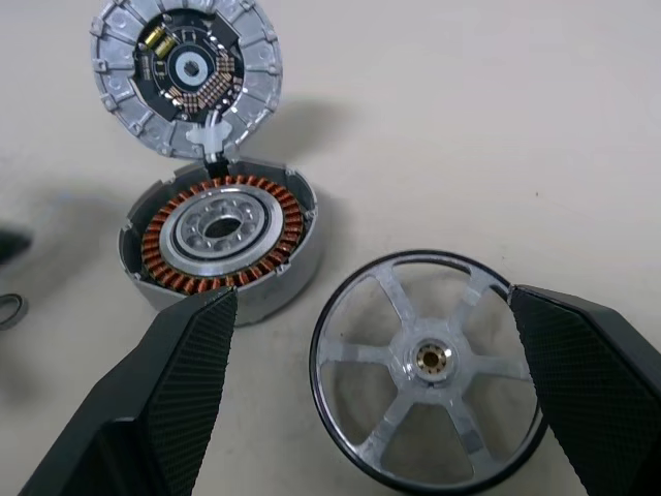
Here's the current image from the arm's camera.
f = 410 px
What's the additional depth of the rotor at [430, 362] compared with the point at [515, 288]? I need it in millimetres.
40 mm

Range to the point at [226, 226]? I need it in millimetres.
201 mm

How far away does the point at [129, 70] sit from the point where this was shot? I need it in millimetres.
204 mm

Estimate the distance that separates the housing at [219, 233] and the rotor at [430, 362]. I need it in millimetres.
114 mm

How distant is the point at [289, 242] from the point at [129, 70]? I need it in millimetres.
120 mm

